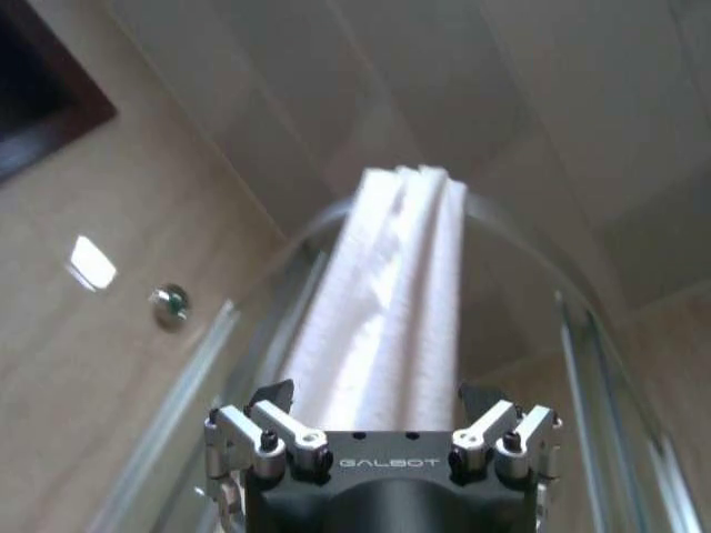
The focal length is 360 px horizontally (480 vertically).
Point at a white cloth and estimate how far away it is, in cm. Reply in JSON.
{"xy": [371, 363], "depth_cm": 39.3}
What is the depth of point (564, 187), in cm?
102.6
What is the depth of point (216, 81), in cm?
117.1
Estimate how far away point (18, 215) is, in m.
0.822
